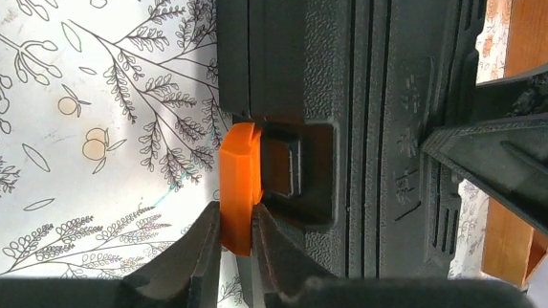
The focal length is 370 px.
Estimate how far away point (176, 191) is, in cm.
18.0
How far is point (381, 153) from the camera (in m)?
0.168
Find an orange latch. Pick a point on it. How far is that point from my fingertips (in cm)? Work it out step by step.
Where the fingertips would meet: at (234, 209), depth ~ 14.9 cm
Orange latch: at (240, 148), depth ~ 12.8 cm
Forward = object depth - fingertip depth = 12.8 - 14.9 = -2.1 cm
Right of the fingertips ~ 0.2 cm
Down from the fingertips ~ -2.3 cm
Straight-line distance = sqrt(forward**2 + right**2 + down**2) = sqrt((-2.1)**2 + 0.2**2 + (-2.3)**2) = 3.1 cm
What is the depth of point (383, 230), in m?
0.179
